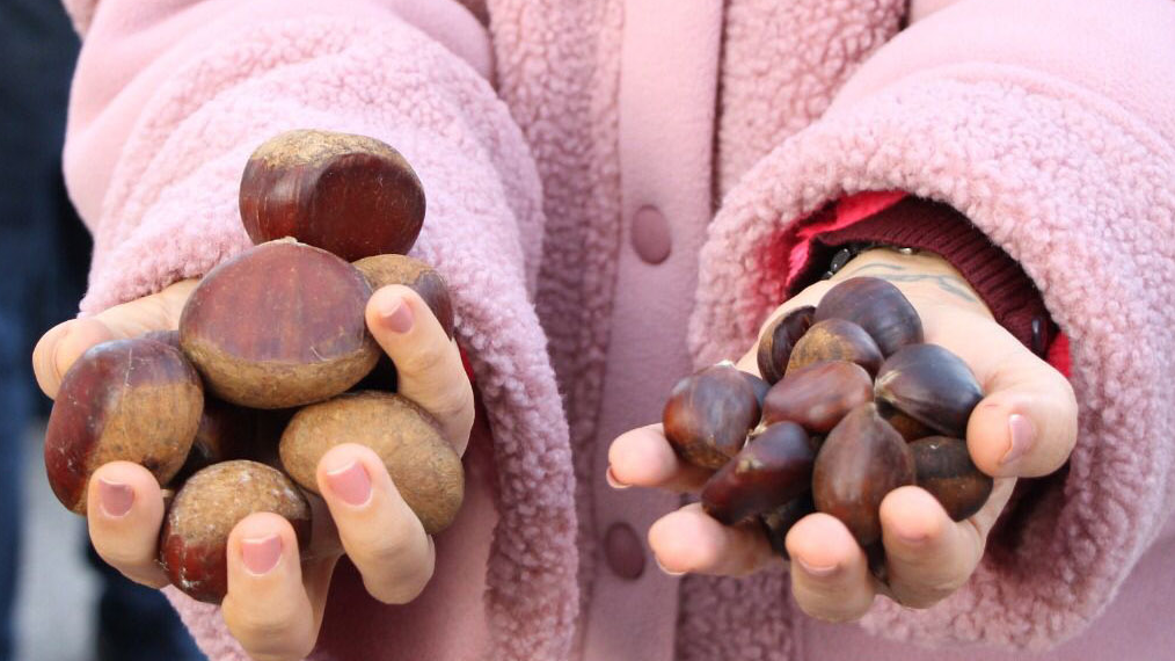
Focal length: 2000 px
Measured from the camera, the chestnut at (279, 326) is 17.3 in away.
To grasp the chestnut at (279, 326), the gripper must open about 1.6 in.
